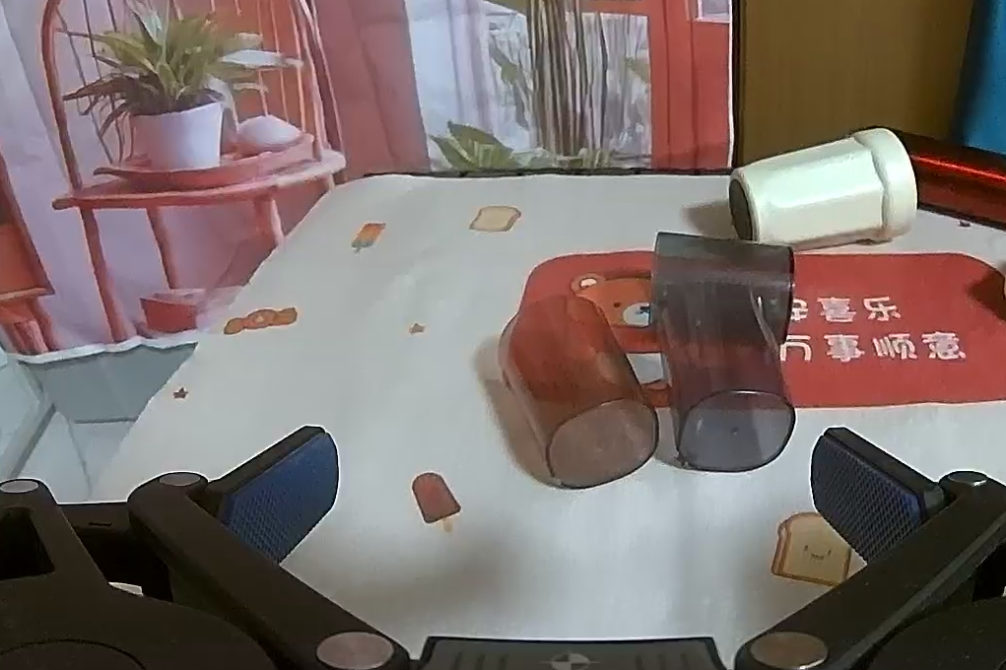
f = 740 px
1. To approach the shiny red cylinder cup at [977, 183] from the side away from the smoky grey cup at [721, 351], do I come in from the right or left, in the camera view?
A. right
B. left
A.
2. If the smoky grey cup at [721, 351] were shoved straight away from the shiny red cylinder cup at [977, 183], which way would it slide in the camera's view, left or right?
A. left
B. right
A.
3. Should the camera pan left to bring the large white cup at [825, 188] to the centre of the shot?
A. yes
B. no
B.
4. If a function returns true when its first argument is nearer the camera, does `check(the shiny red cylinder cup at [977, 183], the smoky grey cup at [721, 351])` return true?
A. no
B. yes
A.
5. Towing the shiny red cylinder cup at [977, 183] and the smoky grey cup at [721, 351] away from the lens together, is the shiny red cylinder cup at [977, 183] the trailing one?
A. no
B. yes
A.
